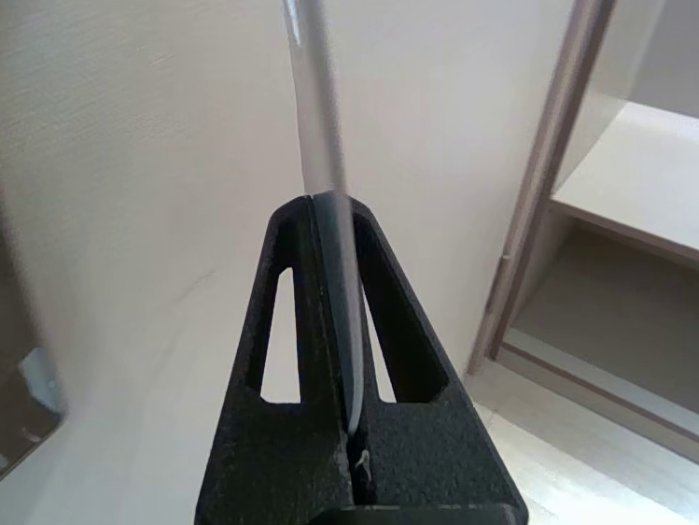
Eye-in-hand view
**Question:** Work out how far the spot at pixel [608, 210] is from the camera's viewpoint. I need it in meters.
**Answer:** Approximately 0.929 metres.

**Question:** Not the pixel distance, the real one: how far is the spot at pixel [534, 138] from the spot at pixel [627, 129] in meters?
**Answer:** Approximately 0.344 metres.

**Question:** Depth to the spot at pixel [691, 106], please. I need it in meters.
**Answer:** Approximately 1.174 metres.

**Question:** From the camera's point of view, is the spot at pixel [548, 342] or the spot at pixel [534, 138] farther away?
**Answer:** The spot at pixel [548, 342].

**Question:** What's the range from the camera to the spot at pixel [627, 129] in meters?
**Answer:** Approximately 1.090 metres.

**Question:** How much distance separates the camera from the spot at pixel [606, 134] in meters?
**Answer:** Approximately 1.077 metres.

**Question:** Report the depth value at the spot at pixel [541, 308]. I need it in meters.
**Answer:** Approximately 1.230 metres.

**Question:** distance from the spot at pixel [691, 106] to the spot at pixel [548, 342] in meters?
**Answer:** Approximately 0.497 metres.

